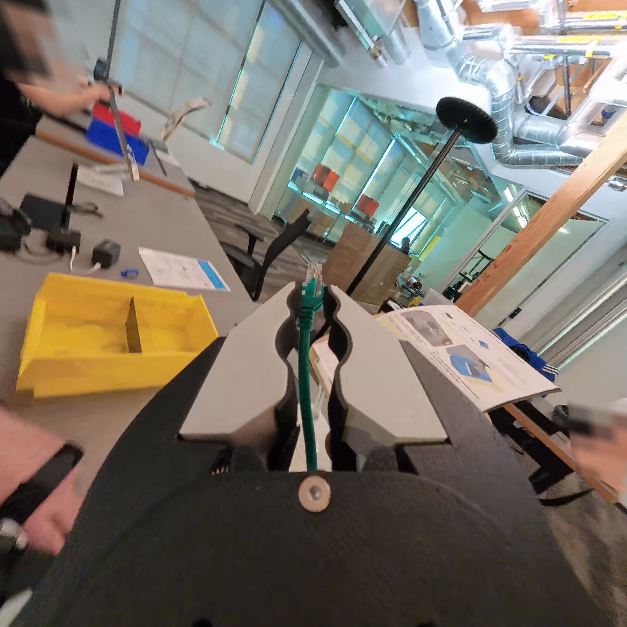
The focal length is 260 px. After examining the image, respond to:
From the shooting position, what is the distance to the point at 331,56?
3982 mm

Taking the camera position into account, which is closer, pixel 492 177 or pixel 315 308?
pixel 315 308

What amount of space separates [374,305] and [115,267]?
3988mm

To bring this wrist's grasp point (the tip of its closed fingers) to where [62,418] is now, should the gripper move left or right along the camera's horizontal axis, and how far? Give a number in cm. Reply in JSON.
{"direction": "left", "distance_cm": 39.1}

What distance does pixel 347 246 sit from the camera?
146.63 inches

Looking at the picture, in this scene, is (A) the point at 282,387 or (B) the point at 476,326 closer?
(A) the point at 282,387

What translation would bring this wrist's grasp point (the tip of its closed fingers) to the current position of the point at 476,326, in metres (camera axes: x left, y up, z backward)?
(-0.407, -0.047, -0.506)

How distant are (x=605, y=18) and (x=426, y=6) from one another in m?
1.328

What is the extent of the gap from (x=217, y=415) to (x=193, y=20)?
18.481ft

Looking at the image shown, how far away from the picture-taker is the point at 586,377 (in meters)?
3.194

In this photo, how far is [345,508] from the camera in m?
0.048

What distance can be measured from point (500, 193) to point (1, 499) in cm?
494.7

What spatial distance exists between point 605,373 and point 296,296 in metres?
4.605

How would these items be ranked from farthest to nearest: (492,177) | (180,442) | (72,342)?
(492,177) > (72,342) > (180,442)

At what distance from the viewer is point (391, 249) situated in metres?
3.785

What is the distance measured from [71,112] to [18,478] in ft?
7.298

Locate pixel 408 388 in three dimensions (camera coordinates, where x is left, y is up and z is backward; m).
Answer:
(-0.027, -0.022, -0.076)

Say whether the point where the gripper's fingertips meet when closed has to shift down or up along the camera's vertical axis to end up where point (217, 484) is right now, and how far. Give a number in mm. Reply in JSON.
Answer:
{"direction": "down", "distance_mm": 48}

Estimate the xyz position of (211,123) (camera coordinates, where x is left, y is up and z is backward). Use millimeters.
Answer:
(1711, 3184, -4411)

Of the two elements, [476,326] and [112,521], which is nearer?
[112,521]

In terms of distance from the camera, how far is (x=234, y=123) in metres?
4.569

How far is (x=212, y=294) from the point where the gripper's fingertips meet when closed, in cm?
91.6

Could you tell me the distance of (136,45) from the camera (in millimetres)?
3510

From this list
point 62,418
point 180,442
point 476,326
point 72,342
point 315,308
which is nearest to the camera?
point 180,442

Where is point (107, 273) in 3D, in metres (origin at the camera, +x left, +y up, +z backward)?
(0.615, 0.120, -0.784)

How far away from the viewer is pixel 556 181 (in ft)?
10.196

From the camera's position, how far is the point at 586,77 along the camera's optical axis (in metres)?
2.535
